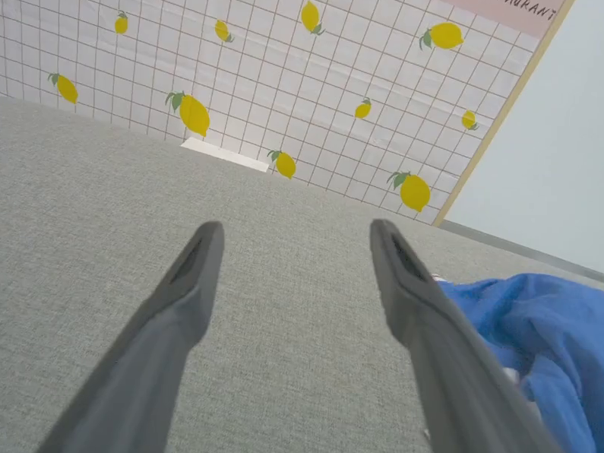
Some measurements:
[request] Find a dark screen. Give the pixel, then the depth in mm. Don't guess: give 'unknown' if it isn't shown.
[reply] unknown
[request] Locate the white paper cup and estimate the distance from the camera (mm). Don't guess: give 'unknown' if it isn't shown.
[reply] unknown
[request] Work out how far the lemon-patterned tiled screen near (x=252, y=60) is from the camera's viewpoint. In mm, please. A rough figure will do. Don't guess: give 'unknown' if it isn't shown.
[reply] 805 mm.
